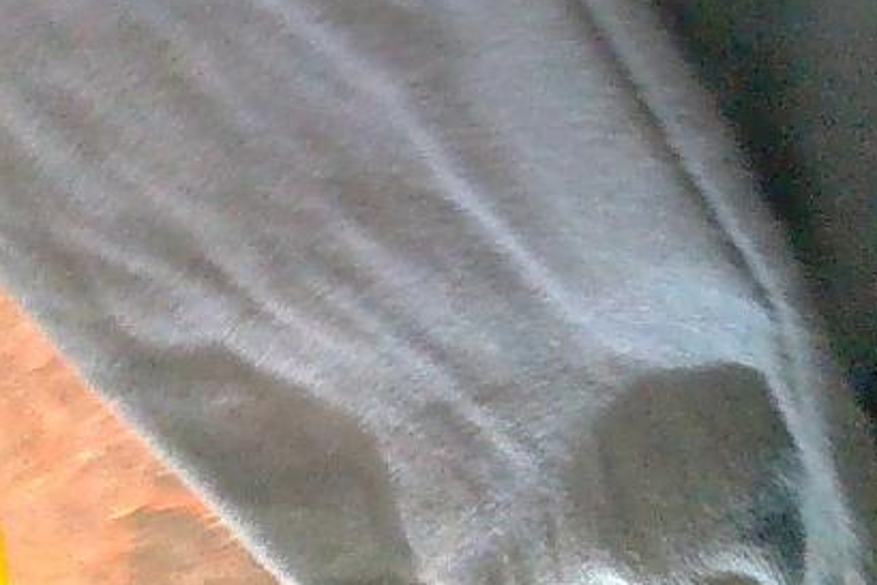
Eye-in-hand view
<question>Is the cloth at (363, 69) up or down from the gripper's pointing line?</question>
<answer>up</answer>
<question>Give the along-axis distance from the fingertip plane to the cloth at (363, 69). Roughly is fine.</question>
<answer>roughly 2 cm</answer>
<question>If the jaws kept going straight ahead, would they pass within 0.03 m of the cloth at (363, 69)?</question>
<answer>nope</answer>
